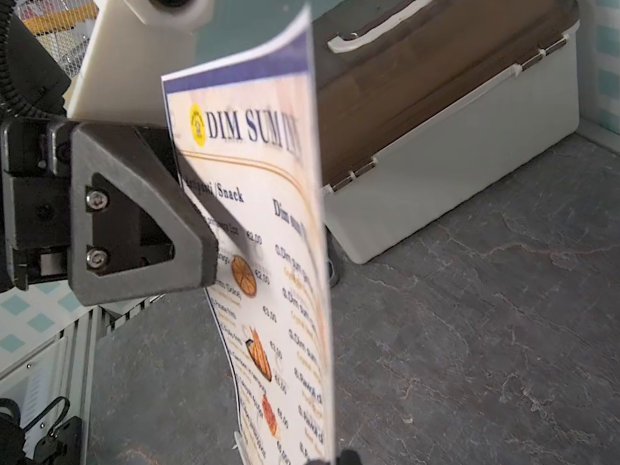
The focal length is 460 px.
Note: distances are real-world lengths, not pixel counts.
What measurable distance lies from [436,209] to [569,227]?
141mm

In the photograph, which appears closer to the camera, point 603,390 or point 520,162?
point 603,390

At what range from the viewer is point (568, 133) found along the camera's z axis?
0.52 m

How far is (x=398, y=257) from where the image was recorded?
540 millimetres

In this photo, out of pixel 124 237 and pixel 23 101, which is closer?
pixel 124 237

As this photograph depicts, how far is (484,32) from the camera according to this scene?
17.20 inches

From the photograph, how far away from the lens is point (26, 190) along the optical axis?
17.8 centimetres

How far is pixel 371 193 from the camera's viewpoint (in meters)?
0.49

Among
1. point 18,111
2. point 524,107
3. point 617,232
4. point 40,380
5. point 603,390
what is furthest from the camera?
point 40,380

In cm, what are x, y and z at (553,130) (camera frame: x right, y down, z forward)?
(28.0, -10.9, 51.1)

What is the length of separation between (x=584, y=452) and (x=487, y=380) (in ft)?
0.29

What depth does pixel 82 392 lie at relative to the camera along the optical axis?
26.07 inches

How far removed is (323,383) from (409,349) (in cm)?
36.5

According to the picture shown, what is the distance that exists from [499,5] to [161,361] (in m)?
0.56

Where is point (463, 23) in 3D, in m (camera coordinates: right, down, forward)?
(0.147, -0.185, 0.429)

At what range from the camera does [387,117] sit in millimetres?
455

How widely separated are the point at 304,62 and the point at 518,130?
476 millimetres

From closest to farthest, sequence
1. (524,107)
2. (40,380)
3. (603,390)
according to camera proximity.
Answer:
1. (603,390)
2. (524,107)
3. (40,380)

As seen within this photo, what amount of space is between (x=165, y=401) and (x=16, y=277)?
432mm

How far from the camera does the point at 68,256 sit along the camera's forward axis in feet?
0.62

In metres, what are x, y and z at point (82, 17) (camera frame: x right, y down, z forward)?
(-0.227, -0.201, 0.469)

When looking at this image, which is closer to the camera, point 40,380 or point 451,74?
point 451,74

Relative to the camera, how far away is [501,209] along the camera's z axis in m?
0.51
